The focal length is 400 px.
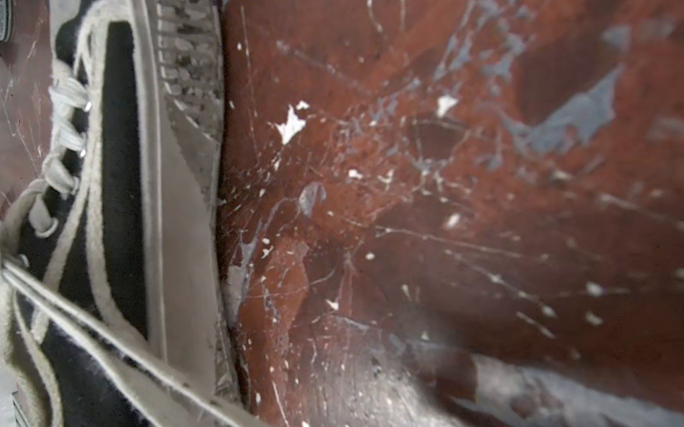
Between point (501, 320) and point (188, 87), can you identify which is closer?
point (501, 320)

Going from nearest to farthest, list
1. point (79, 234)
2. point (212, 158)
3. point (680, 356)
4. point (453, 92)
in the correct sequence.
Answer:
point (680, 356) < point (453, 92) < point (79, 234) < point (212, 158)

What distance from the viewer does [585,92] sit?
8.3 centimetres

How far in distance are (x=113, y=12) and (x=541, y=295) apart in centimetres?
14.0

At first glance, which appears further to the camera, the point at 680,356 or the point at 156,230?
the point at 156,230

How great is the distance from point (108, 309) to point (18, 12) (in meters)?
0.367

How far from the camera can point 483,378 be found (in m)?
0.097

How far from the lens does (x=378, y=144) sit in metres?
0.112

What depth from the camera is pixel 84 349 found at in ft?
0.376

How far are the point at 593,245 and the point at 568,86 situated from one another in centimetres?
2.8

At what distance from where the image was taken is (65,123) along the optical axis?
13.9 cm

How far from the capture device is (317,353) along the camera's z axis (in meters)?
0.132

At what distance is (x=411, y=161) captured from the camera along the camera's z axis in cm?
10.6

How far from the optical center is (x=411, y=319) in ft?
0.356

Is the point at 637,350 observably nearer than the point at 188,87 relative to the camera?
Yes

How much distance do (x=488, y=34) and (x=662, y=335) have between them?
0.063 meters

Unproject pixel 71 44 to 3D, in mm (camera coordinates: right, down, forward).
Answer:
(-110, -64, 158)

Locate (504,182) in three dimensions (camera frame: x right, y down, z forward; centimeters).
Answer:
(3.4, -0.6, 9.2)

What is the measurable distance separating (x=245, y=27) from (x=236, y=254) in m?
0.077

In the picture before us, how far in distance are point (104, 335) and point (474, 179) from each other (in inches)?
4.28

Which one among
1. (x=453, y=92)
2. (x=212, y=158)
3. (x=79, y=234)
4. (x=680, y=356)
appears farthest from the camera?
(x=212, y=158)

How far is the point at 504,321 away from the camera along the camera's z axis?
9.4 centimetres

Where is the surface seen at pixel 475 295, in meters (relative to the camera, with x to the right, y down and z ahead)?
(0.030, 0.018, 0.097)
